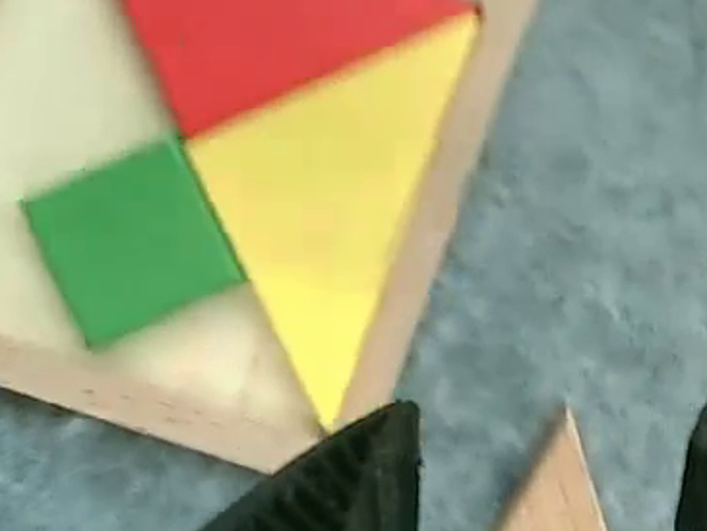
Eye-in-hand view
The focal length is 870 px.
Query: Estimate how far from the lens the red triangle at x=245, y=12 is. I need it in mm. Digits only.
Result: 185
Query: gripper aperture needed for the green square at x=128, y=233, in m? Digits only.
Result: 0.034
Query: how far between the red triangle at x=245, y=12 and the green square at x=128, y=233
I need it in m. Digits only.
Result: 0.052
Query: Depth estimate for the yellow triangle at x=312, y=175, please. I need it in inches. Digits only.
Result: 7.3
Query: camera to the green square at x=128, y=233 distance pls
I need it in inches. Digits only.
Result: 7.1
